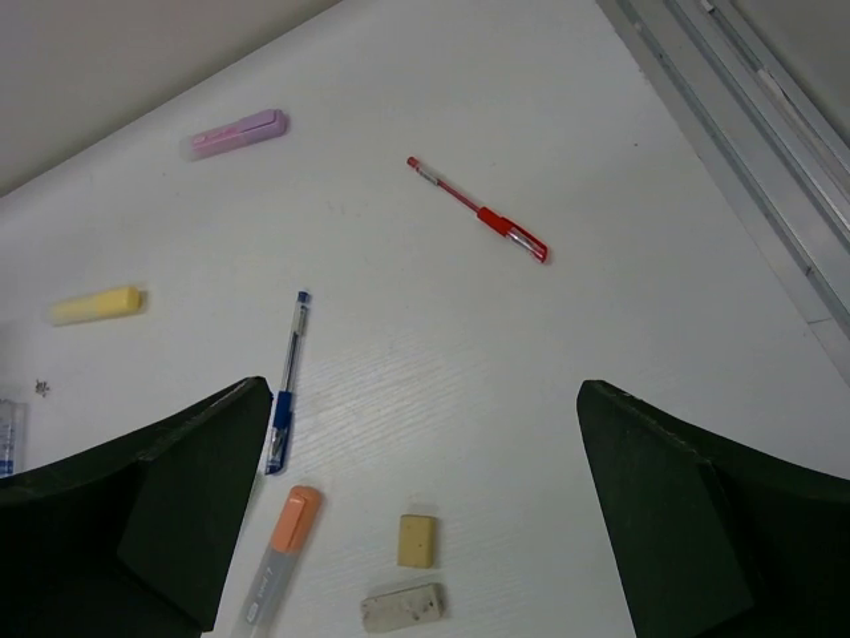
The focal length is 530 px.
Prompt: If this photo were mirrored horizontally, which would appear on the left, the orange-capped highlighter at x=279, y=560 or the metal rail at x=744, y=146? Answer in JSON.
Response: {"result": "the metal rail"}

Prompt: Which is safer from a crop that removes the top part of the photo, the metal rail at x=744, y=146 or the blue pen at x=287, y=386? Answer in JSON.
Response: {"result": "the blue pen"}

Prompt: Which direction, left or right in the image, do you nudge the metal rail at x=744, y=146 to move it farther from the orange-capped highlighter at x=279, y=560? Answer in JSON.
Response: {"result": "right"}

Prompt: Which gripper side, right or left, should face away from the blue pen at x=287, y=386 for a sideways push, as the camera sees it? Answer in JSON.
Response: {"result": "right"}

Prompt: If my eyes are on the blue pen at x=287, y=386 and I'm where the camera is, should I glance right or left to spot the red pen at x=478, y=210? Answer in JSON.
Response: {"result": "right"}

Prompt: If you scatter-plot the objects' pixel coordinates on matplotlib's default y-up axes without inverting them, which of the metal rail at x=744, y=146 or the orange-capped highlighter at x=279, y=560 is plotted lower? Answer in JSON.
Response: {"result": "the metal rail"}

